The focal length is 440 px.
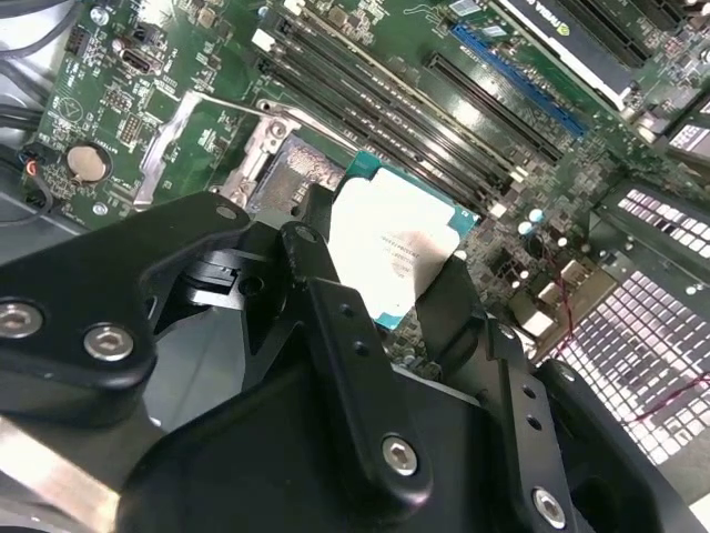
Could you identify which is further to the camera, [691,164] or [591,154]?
[591,154]

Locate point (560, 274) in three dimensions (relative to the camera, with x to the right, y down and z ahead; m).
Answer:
(0.127, 0.006, 0.268)

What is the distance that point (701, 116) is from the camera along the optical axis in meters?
0.236

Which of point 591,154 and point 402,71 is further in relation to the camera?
point 591,154

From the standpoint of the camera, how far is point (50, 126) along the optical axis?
23.7cm

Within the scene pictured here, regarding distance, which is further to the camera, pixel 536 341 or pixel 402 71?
pixel 536 341

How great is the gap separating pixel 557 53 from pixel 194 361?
22.2 centimetres

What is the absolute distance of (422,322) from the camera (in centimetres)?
14.8

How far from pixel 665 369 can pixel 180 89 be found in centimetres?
27.5

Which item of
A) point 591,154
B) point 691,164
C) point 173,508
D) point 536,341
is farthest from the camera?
point 536,341

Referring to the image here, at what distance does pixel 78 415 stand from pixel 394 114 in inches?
8.40

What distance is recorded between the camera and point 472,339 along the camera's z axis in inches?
4.82

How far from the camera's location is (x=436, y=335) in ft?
0.452

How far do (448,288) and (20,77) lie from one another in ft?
0.854

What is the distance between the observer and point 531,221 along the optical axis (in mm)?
261

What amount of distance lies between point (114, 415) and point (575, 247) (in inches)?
10.86

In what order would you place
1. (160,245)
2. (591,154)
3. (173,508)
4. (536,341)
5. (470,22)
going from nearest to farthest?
(173,508) → (160,245) → (470,22) → (591,154) → (536,341)

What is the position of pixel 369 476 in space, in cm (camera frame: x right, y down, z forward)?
(0.2, 2.8, 5.7)

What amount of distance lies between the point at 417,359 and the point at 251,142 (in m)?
0.183

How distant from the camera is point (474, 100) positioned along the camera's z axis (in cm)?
23.1

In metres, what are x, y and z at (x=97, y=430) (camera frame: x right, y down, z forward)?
(-0.034, 0.022, 0.058)

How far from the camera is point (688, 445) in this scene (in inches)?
6.85

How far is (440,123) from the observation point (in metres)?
0.239
